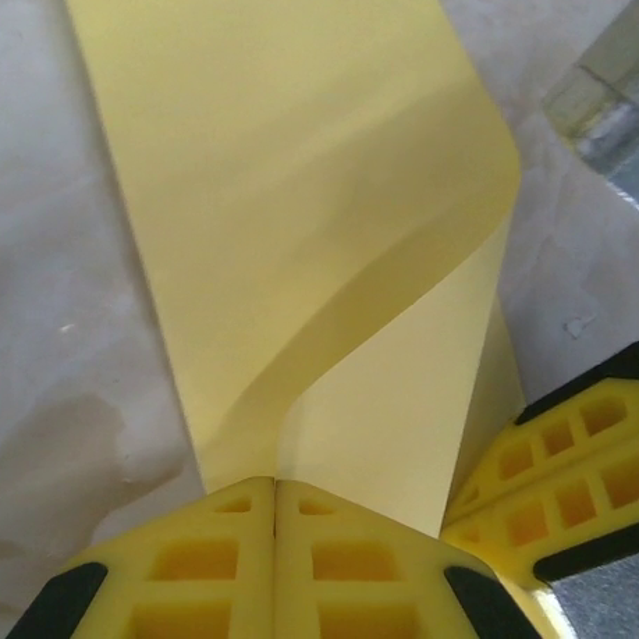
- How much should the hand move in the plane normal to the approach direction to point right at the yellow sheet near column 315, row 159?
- Right by 0.9 cm and up by 4.6 cm
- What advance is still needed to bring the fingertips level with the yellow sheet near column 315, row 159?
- ~6.6 cm
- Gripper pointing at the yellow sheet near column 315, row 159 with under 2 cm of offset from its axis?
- No
